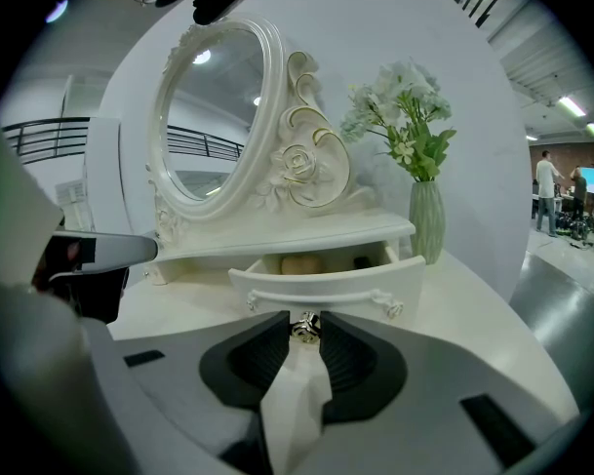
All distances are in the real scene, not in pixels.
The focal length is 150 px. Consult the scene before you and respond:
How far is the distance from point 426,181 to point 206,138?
5.133 metres

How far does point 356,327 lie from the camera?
0.074 meters

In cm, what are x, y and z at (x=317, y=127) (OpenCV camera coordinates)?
(3.3, -18.5, 21.2)

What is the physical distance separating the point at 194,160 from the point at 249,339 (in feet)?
16.168

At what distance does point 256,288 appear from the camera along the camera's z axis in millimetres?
118

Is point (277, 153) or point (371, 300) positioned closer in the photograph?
point (371, 300)

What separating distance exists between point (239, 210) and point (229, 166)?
16.301 ft

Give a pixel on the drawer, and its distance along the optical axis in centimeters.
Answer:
[326,282], 9.9 centimeters

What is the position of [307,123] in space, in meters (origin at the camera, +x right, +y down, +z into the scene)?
(0.017, -0.195, 0.214)

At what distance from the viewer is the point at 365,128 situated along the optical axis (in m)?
0.138

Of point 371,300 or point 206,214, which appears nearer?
point 371,300

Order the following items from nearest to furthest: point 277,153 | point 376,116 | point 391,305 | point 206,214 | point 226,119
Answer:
1. point 391,305
2. point 376,116
3. point 277,153
4. point 206,214
5. point 226,119

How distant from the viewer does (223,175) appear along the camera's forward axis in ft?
13.984

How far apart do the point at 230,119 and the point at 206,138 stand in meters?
0.971

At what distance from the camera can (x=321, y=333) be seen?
9.5 centimetres

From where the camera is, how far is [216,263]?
370 mm

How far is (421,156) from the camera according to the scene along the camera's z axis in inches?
4.76

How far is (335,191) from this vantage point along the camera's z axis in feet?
0.768
